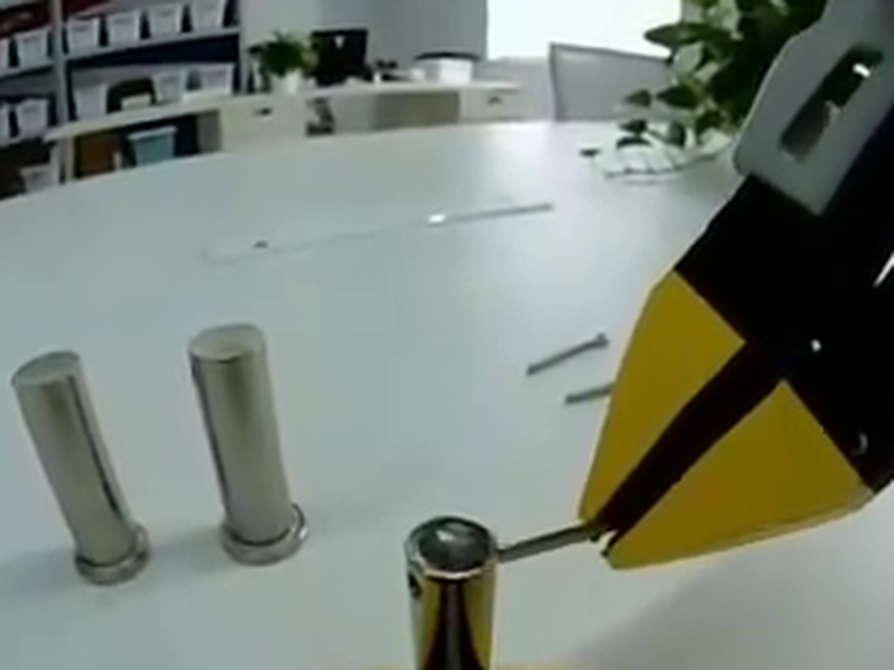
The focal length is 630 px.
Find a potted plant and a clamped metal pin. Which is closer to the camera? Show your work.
Potted plant: at (747, 4), depth ≈ 61.5 cm
Clamped metal pin: at (447, 550), depth ≈ 9.2 cm
Compare the depths: 9.2 < 61.5
Answer: clamped metal pin
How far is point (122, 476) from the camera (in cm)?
20.0
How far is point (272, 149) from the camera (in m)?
0.88
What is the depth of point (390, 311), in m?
0.32
